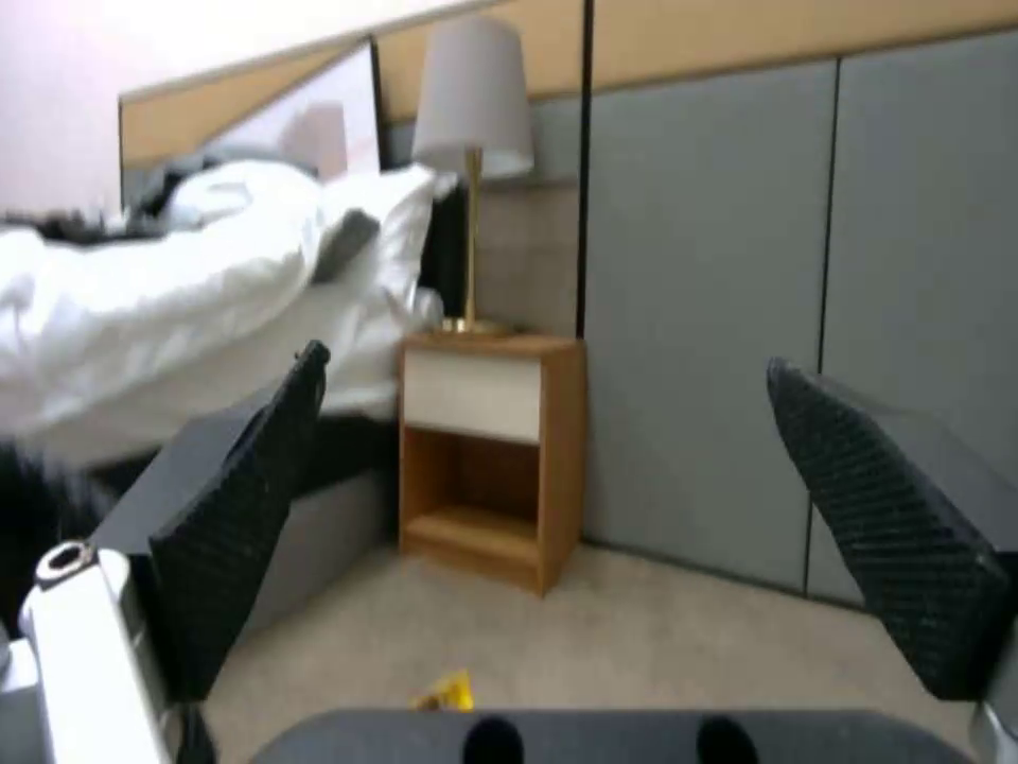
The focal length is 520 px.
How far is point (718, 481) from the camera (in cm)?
123.3
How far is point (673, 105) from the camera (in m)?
1.215
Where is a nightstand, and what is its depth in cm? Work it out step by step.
Location: (494, 457)
Edge pixels: (399, 456), (584, 462)
Size in pixels = sqrt((584 - 399)^2 + (462 - 456)^2) = 185 px
Physical size ≈ 46.8 cm
Distance = focal length * physical size / size in pixels = 520 * 46.8 / 185 = 131.5 cm
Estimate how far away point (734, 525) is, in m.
1.223
